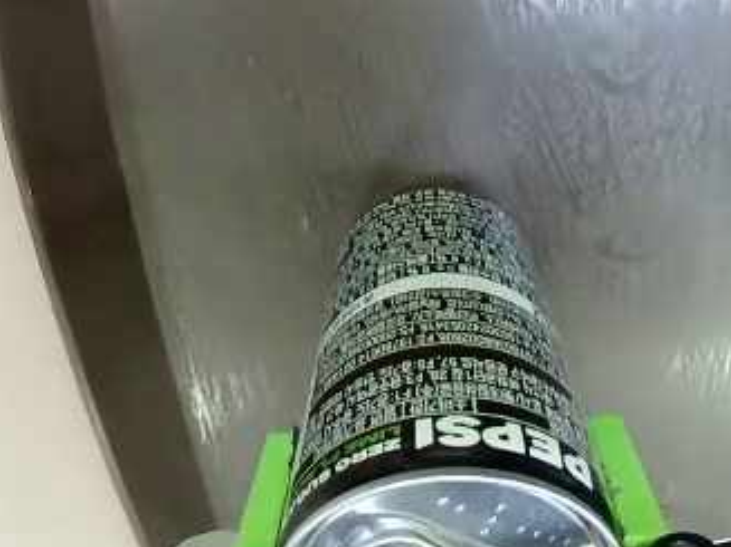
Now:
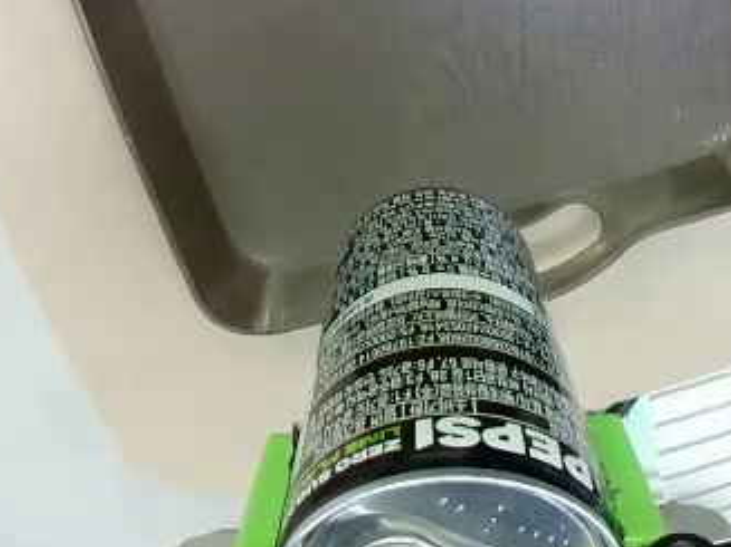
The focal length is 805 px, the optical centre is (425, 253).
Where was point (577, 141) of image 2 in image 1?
out of view
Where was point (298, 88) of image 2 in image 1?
hidden
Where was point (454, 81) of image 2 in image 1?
hidden
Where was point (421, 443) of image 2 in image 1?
on the gripper
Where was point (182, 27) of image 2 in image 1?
[229, 416]
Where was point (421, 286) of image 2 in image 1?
moved
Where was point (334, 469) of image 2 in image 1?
on the gripper
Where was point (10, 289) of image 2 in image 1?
out of view
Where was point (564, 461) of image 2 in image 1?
on the gripper
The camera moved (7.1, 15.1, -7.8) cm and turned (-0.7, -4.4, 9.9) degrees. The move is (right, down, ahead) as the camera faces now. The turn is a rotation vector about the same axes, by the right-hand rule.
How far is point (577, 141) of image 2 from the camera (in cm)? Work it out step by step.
Same point in image 1: out of view, so can't triangulate
Depth by eye ≈ 35.8 cm
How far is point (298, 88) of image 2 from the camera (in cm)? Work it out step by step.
Same point in image 1: hidden, so can't triangulate
Depth by eye ≈ 33.9 cm
